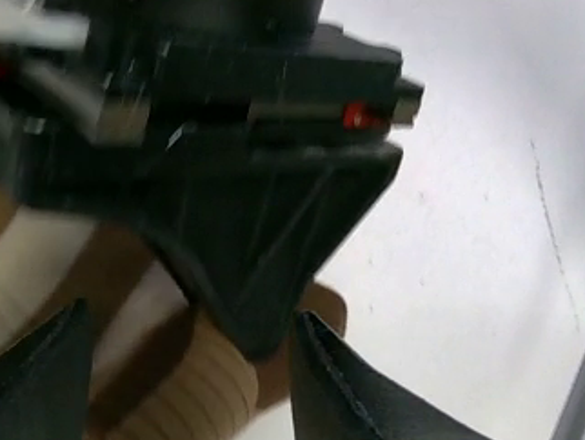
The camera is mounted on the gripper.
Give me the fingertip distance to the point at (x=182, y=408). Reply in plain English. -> The separation between the fingertips and the point at (x=182, y=408) measures 5.5 cm.
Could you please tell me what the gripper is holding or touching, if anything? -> Unclear; possibly a ribbed tan object
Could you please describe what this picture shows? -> A blurry close-up shows a dark, angular object with a small red spot, above brown and tan shapes and against a pale surface, with dark gripper fingers at the bottom edge.
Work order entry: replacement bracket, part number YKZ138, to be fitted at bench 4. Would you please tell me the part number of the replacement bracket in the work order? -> The part number of the replacement bracket is YKZ138.
